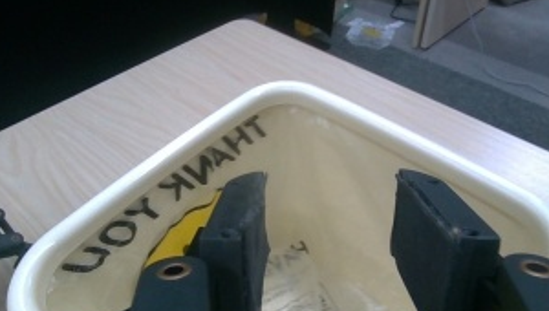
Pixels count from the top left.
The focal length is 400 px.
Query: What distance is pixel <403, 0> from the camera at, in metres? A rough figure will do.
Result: 2.05 m
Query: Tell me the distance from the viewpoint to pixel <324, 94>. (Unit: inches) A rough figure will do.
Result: 8 in
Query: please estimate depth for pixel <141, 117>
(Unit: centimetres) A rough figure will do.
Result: 44 cm
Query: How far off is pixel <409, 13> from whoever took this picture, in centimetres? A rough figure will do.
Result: 196 cm
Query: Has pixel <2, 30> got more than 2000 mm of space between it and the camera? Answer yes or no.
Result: no
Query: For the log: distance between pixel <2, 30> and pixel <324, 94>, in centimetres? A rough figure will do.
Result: 84 cm
